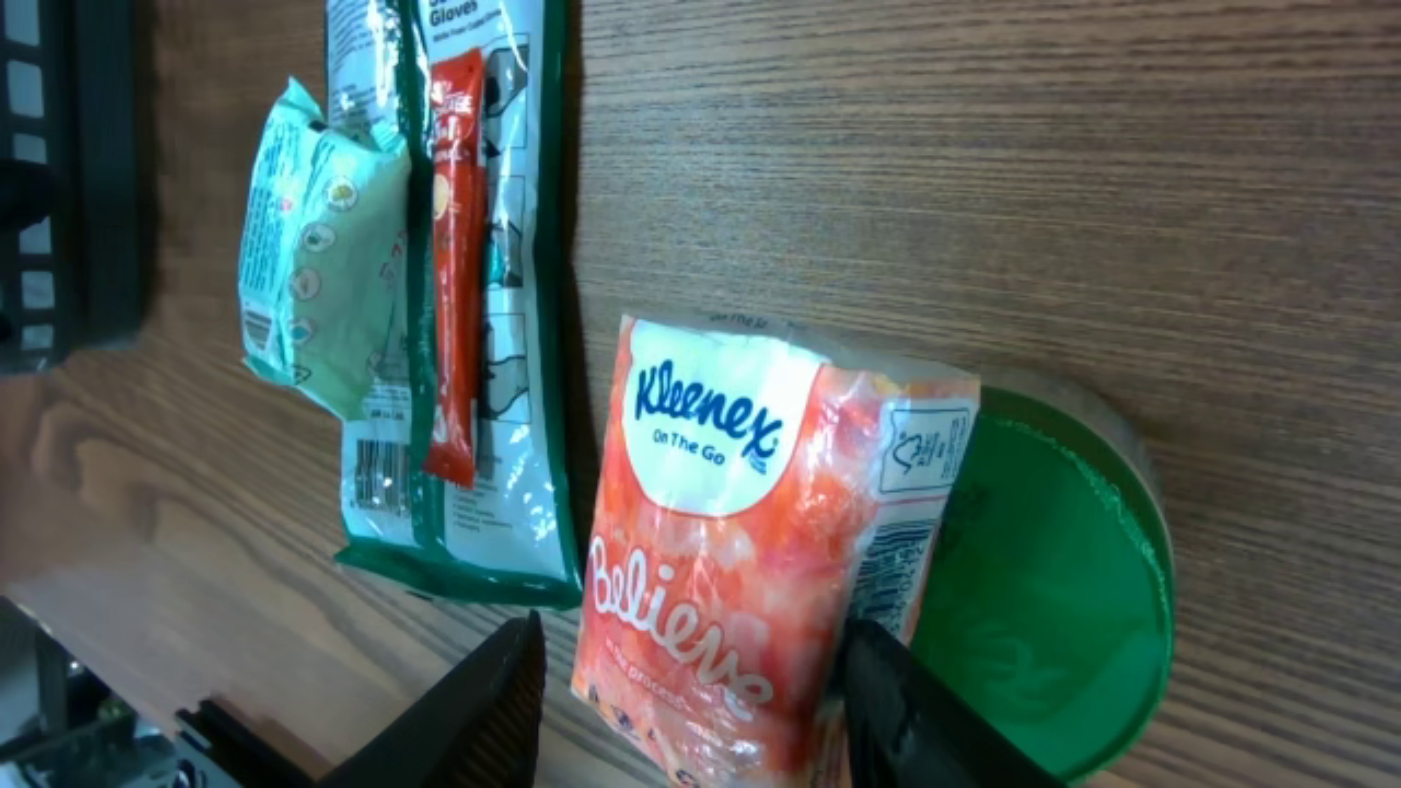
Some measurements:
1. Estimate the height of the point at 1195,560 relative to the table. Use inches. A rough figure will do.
roughly 0 in
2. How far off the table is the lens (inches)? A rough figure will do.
roughly 8 in
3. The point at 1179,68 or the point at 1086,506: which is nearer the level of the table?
the point at 1179,68
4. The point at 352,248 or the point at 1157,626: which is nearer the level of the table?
the point at 352,248
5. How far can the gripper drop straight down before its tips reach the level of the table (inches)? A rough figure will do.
roughly 5 in
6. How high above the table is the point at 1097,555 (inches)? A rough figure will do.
roughly 3 in
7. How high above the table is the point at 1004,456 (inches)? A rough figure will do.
roughly 3 in
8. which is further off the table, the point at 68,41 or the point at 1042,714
the point at 1042,714
